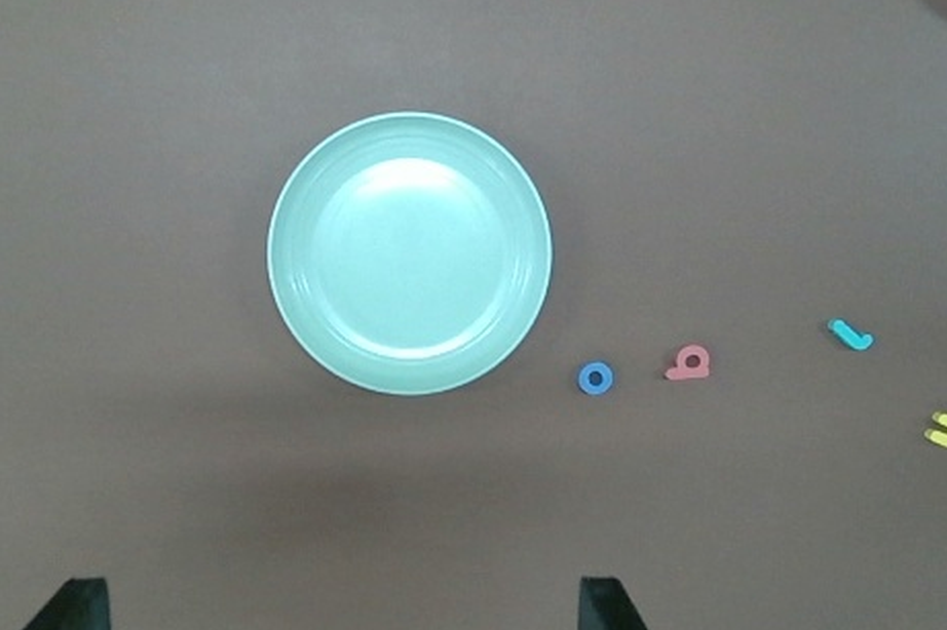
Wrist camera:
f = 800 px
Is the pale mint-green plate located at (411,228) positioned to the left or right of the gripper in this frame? Relative to the end effector, the pale mint-green plate falls on the right.
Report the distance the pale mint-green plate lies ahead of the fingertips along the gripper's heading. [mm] The along-axis distance from the fingertips to the pale mint-green plate works out to 416 millimeters.
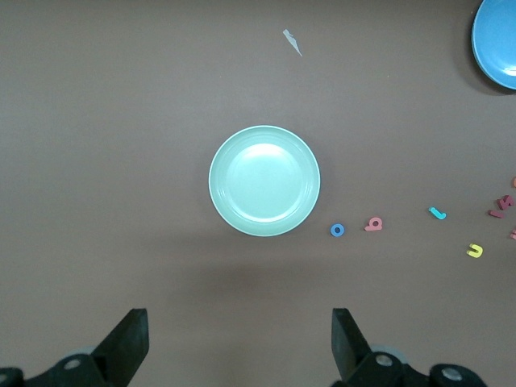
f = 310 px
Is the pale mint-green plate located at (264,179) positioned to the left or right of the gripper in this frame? Relative to the end effector, the pale mint-green plate falls on the right.
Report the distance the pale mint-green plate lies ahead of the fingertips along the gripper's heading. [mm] The along-axis distance from the fingertips to the pale mint-green plate works out to 416 millimeters.
